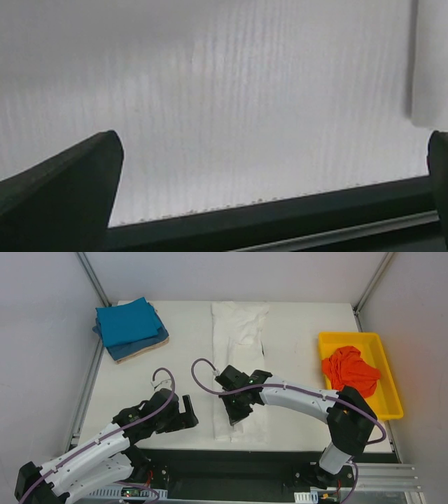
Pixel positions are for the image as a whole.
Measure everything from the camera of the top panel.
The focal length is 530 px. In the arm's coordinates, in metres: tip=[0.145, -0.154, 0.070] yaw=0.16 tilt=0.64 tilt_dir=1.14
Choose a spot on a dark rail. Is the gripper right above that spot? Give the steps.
Dark rail: at (288, 241)
Where the gripper would land: (215, 75)
Error right in the picture ≈ 0.033 m
Error up in the picture ≈ -0.090 m
Picture right, in the arm's axes = (cos(yaw), sin(yaw)) = (cos(0.16), sin(0.16)) = (0.987, 0.159)
Picture up, in the arm's axes = (-sin(yaw), cos(yaw)) = (-0.159, 0.987)
Move = error right · picture right + error up · picture up = 0.033 · (0.987, 0.159) + (-0.090) · (-0.159, 0.987) = (0.047, -0.084) m
Target = tip + move = (0.145, -0.154) + (0.047, -0.084) = (0.192, -0.238) m
Distance to move = √(0.047² + (-0.084)²) = 0.096 m
Lined up (within 0.02 m)? 0.096 ≥ 0.02, so no
